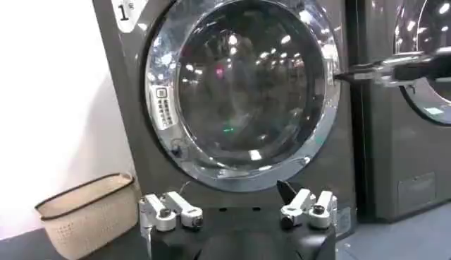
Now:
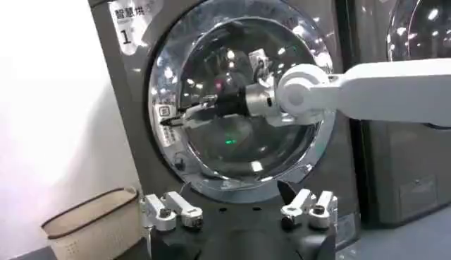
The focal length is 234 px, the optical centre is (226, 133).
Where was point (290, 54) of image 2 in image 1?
[295, 42]
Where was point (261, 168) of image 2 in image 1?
[259, 157]
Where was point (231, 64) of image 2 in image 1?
[232, 50]
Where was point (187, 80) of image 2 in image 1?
[186, 64]
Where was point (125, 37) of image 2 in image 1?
[122, 13]
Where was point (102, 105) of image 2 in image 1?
[101, 91]
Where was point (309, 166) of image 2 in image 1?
[307, 158]
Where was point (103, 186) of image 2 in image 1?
[100, 170]
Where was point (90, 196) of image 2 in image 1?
[86, 180]
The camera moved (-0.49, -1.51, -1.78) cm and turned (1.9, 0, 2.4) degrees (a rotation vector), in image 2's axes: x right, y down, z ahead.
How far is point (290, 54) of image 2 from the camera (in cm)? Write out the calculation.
Match in image 1: (295, 42)
Lens distortion: small
With the camera's turn undone = (295, 42) rotated by (-1.9, 0, -2.4) degrees = (290, 48)
Parallax in y = 48 - 54 = -6 px, too small to triangulate
Estimated depth ≈ 70.2 cm
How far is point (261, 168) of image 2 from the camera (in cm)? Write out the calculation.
Match in image 1: (259, 157)
Lens distortion: small
With the camera's turn undone = (259, 157) rotated by (-1.9, 0, -2.4) degrees = (260, 163)
Parallax in y = 163 - 168 = -5 px, too small to triangulate
Estimated depth ≈ 68.4 cm
